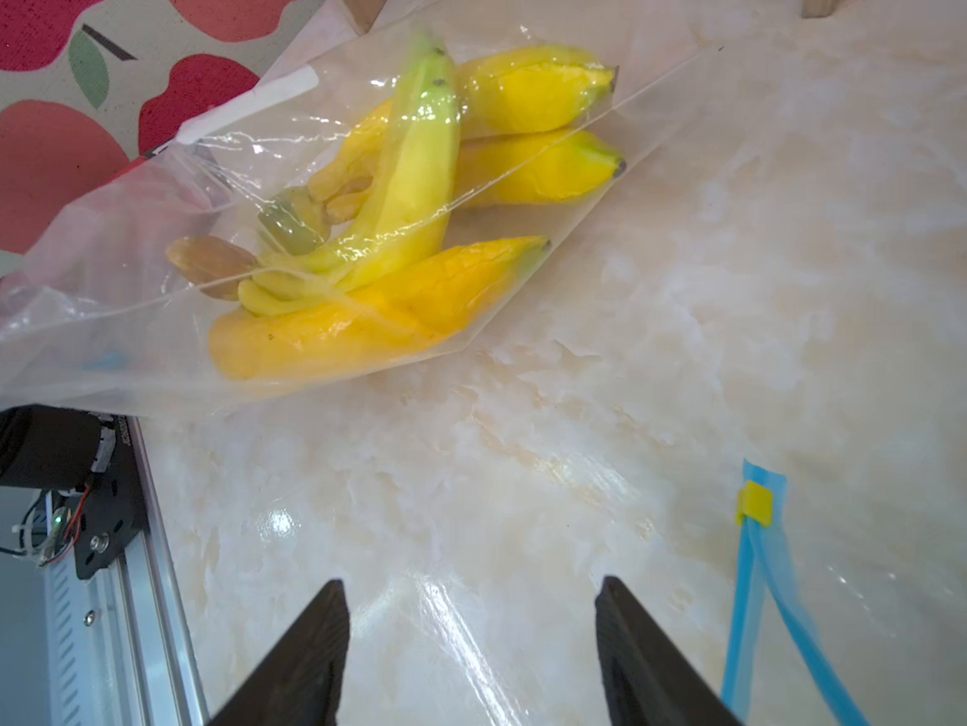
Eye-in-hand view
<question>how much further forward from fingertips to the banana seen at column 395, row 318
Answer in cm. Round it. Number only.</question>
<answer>11</answer>
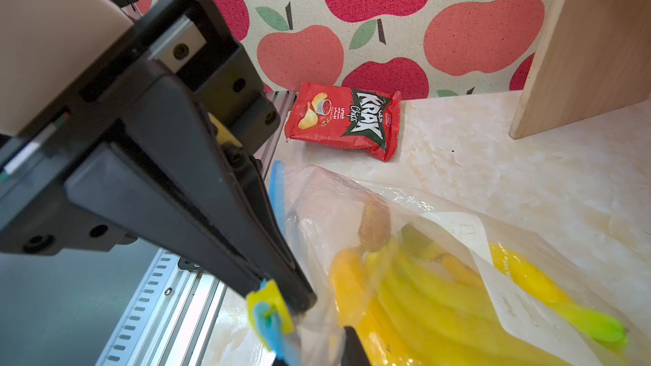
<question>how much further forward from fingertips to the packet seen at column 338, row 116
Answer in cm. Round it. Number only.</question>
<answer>42</answer>
